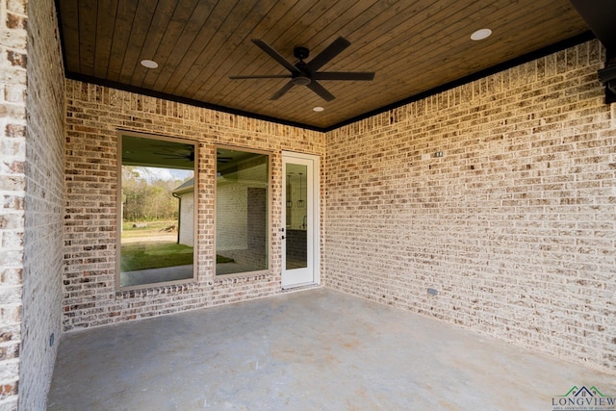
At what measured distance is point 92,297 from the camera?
392 centimetres

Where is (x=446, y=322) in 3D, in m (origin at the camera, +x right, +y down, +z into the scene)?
(1.86, 1.58, 4.11)

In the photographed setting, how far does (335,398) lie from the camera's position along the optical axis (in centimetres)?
244

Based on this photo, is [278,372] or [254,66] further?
[254,66]

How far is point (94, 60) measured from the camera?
3.56m

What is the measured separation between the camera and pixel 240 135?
5.26m

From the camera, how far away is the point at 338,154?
19.8 feet

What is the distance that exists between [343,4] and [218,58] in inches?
63.7

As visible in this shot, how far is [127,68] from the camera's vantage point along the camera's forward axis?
3.78m

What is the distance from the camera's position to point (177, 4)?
264 centimetres

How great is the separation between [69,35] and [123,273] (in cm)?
289

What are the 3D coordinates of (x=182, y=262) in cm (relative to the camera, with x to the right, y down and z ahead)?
(-194, 88, 472)

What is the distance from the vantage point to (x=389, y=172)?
5.00 meters

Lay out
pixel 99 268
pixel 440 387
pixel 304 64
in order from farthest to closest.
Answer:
pixel 99 268 → pixel 304 64 → pixel 440 387

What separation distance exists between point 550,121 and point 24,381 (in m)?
4.66

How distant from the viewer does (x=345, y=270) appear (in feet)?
18.8

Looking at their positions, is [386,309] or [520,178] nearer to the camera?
[520,178]

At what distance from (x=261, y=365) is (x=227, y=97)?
12.2ft

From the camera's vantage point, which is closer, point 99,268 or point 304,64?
point 304,64

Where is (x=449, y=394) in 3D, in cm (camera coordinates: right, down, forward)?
(117, 155, 251)

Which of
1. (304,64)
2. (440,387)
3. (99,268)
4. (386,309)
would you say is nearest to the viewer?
(440,387)

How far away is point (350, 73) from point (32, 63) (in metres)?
2.46

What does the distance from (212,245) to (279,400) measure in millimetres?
2933
